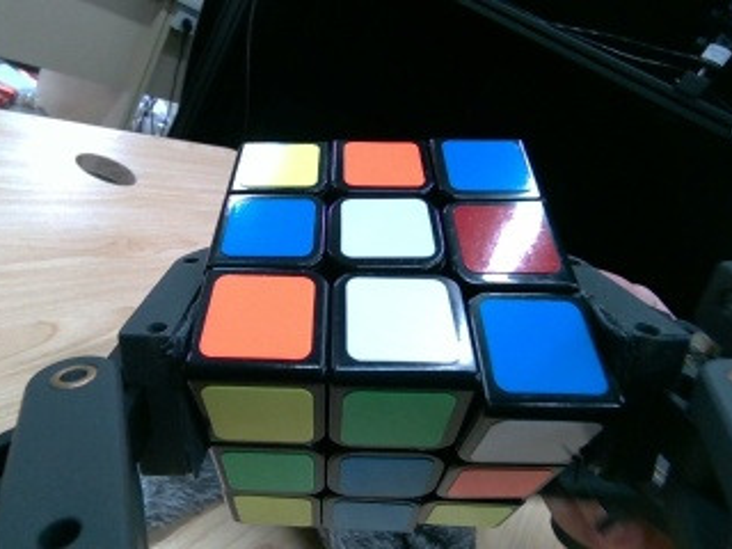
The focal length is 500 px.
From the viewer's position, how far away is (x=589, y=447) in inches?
3.26

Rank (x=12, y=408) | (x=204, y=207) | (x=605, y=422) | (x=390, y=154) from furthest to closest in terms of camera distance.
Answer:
1. (x=204, y=207)
2. (x=12, y=408)
3. (x=390, y=154)
4. (x=605, y=422)

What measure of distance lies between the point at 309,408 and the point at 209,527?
0.492 feet

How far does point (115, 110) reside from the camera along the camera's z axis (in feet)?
5.49

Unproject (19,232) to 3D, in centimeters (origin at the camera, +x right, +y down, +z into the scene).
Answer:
(-20.0, -2.5, 27.0)

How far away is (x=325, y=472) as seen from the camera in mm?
93

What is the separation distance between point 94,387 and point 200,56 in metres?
1.54

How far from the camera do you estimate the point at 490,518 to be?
0.11m

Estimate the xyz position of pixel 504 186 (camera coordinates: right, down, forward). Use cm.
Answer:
(2.7, -1.7, 9.9)

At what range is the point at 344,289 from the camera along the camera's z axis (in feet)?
0.27

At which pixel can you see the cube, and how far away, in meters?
(378, 309), 0.080 meters

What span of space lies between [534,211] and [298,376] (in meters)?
0.05

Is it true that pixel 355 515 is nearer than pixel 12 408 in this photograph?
Yes

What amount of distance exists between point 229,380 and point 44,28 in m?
1.72

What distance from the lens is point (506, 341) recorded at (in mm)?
78

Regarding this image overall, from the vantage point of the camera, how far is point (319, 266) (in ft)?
0.28

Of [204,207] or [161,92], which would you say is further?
[161,92]

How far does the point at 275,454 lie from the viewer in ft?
0.29
